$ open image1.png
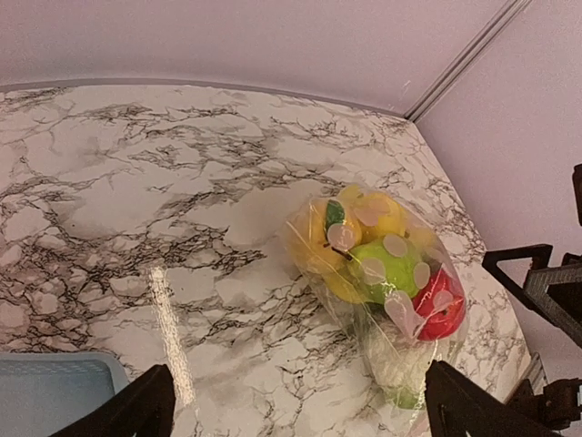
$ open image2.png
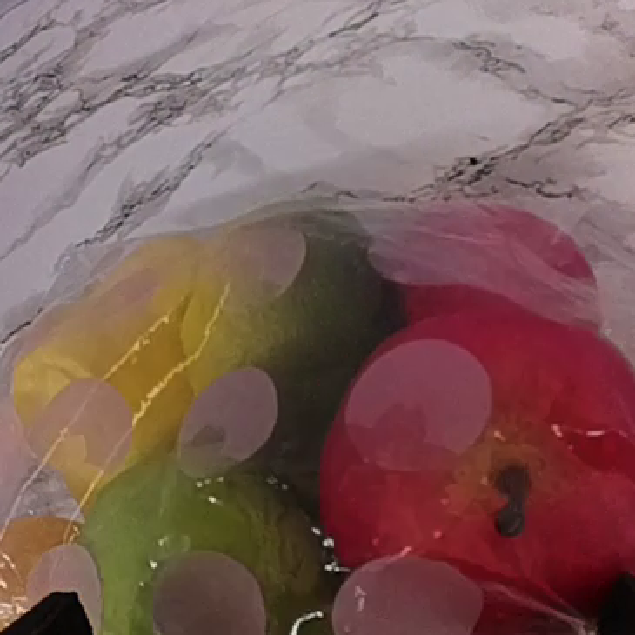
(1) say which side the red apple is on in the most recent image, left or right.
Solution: right
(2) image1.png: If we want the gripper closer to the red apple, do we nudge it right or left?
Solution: right
